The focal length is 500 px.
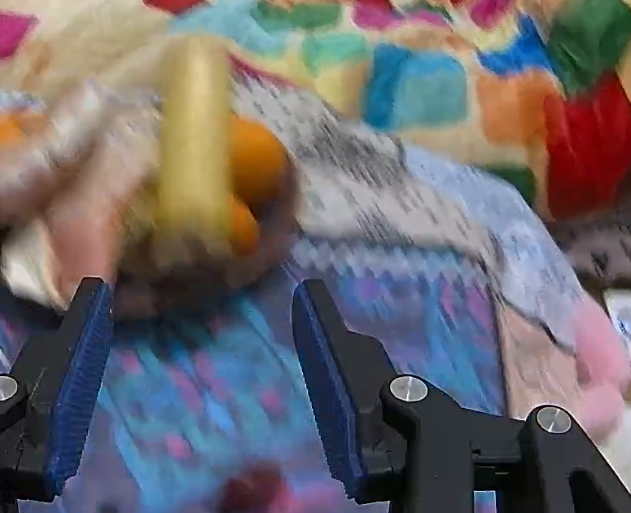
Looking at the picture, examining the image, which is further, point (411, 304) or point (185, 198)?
point (411, 304)

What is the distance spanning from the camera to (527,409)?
15.41 inches

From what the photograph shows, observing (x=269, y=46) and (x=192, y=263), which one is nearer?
(x=192, y=263)

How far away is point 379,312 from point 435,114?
323 mm

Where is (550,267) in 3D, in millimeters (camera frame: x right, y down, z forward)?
(240, 19, 472)

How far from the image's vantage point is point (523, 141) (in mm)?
489

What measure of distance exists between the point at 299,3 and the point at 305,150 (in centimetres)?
39.1

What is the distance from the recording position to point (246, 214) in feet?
0.758

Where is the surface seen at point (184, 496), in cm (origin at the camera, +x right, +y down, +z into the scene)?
(-4.3, 9.2, 17.0)

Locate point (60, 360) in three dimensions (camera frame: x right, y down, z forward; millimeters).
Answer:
(-45, 21, 83)

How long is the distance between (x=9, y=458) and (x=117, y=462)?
0.410ft

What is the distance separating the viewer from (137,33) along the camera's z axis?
0.506 meters

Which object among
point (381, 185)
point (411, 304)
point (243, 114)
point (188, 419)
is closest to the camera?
point (188, 419)

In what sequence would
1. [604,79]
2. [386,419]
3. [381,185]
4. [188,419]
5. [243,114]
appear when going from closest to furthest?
[386,419] → [188,419] → [381,185] → [243,114] → [604,79]

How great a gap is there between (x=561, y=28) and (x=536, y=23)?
5.6 centimetres

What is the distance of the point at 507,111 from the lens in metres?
0.501

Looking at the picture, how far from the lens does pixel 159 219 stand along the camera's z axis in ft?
0.636

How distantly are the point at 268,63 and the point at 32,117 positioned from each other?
305mm

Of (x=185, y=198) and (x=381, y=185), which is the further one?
(x=381, y=185)

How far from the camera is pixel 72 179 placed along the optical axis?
0.673 feet

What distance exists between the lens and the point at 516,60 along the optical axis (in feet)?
1.939

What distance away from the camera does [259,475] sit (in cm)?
18.2

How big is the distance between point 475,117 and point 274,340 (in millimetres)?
374
